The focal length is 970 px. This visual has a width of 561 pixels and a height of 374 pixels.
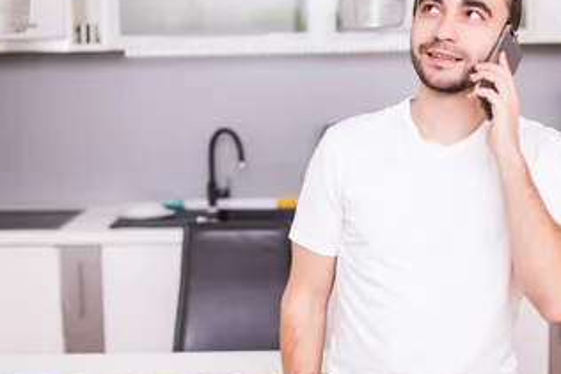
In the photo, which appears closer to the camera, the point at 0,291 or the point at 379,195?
the point at 379,195

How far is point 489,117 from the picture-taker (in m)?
1.49

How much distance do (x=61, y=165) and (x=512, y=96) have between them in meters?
2.86

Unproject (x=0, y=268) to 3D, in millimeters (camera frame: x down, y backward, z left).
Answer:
(294, -3486, 1006)

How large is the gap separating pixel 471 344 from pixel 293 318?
312 mm

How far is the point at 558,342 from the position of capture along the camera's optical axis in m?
3.42

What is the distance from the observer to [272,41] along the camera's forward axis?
11.8 feet

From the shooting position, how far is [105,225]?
3.56 meters

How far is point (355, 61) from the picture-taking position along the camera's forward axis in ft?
12.9

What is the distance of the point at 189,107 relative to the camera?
3998 millimetres

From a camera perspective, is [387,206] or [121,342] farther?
[121,342]

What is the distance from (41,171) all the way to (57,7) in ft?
2.52

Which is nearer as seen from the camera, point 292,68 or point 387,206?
point 387,206

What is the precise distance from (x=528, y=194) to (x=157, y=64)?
275cm

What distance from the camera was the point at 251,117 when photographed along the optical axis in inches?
157

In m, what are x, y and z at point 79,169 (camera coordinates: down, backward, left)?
(-0.07, -4.03, 0.84)

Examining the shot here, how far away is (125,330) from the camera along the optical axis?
350 centimetres

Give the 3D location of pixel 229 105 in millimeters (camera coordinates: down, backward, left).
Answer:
(-338, -3992, 209)

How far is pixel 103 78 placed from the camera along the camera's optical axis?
3.99 metres

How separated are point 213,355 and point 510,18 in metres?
1.18

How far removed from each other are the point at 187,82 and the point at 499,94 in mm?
2629
